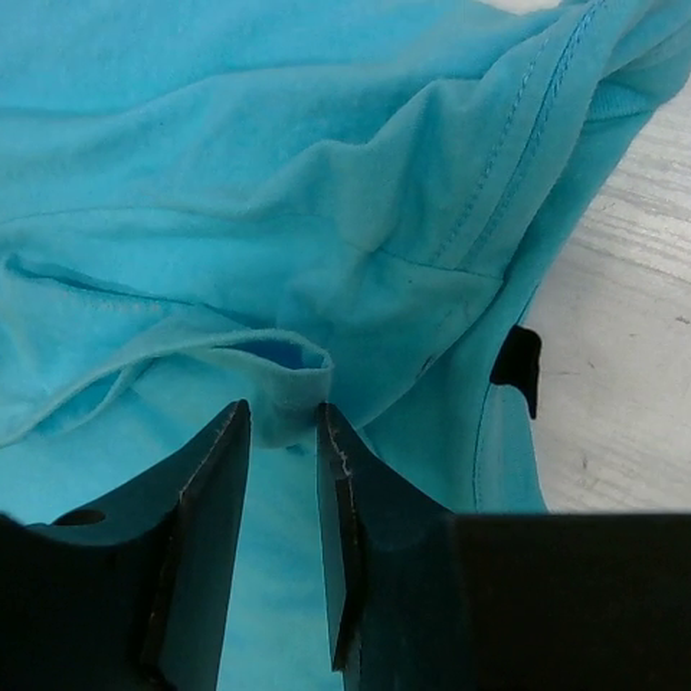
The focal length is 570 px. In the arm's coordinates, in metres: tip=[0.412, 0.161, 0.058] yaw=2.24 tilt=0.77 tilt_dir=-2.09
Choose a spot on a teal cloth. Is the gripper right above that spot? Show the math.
Teal cloth: at (262, 367)
Going straight down, the gripper lands at: (299, 404)
Gap right in the picture ≈ -0.010 m
Gap up in the picture ≈ 0.009 m
Picture right, in the arm's axes = (cos(yaw), sin(yaw)) = (cos(2.24), sin(2.24)) = (-0.620, 0.784)
Picture up, in the arm's axes = (-sin(yaw), cos(yaw)) = (-0.784, -0.620)
Move = gap right × picture right + gap up × picture up = -0.010 × (-0.620, 0.784) + 0.009 × (-0.784, -0.620) = (-0.001, -0.013) m
Target = tip + move = (0.412, 0.161) + (-0.001, -0.013) = (0.411, 0.148) m
Distance to move = √((-0.001)² + (-0.013)²) = 0.013 m
Lined up (within 0.02 m)? 0.013 < 0.02, so yes
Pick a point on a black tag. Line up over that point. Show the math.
Black tag: at (517, 367)
Going straight down, the gripper lands at: (299, 404)
Gap right in the picture ≈ 0.058 m
Gap up in the picture ≈ 0.013 m
Picture right, in the arm's axes = (cos(yaw), sin(yaw)) = (cos(2.24), sin(2.24)) = (-0.620, 0.784)
Picture up, in the arm's axes = (-sin(yaw), cos(yaw)) = (-0.784, -0.620)
Move = gap right × picture right + gap up × picture up = 0.058 × (-0.620, 0.784) + 0.013 × (-0.784, -0.620) = (-0.046, 0.037) m
Target = tip + move = (0.412, 0.161) + (-0.046, 0.037) = (0.366, 0.198) m
Distance to move = √((-0.046)² + 0.037²) = 0.059 m
Lined up to begin with (within 0.02 m)? 0.059 ≥ 0.02, so no
